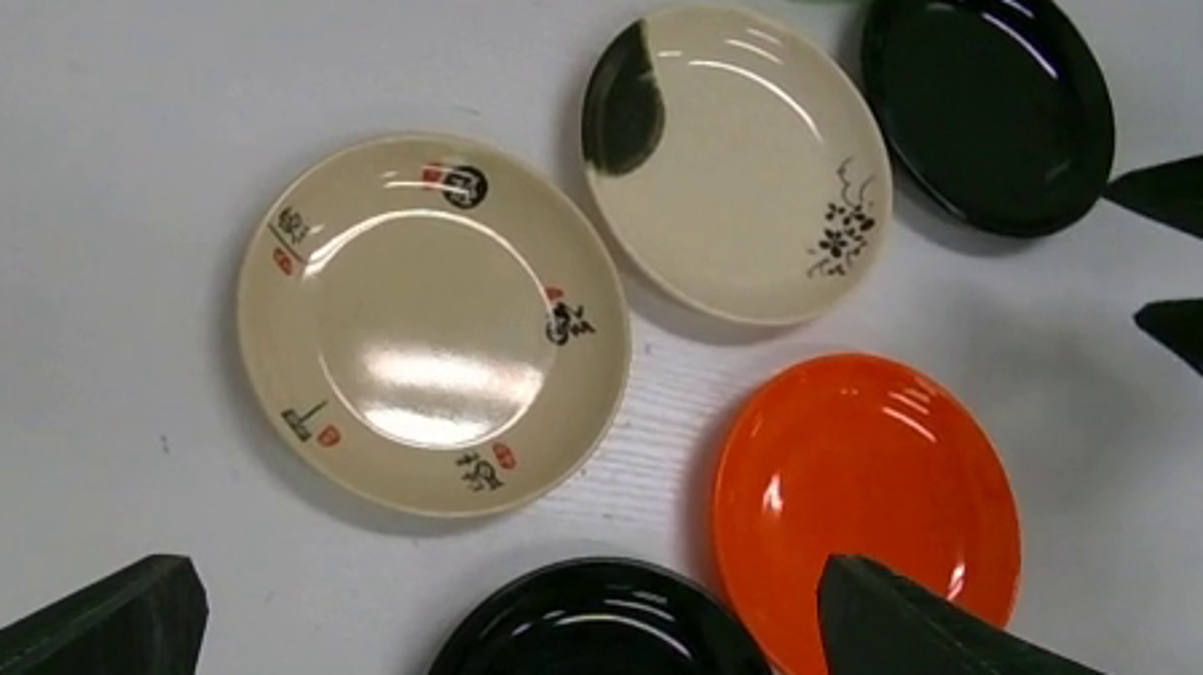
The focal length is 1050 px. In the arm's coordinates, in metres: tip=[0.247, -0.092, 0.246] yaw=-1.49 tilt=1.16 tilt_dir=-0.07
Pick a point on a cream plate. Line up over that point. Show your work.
Cream plate: at (738, 164)
Going straight down, the gripper lands at: (321, 665)
Error right in the image ≈ 0.173 m
Error up in the image ≈ 0.222 m
Image right, in the arm's axes = (cos(yaw), sin(yaw)) = (cos(-1.49), sin(-1.49)) = (0.081, -0.997)
Image up, in the arm's axes = (-sin(yaw), cos(yaw)) = (0.997, 0.081)
Move = error right × image right + error up × image up = 0.173 × (0.081, -0.997) + 0.222 × (0.997, 0.081) = (0.235, -0.154) m
Goal = tip + move = (0.247, -0.092) + (0.235, -0.154) = (0.482, -0.246) m
Length of the move = √(0.235² + (-0.154)²) = 0.281 m
Lined up already (within 0.02 m)? 0.281 ≥ 0.02, so no
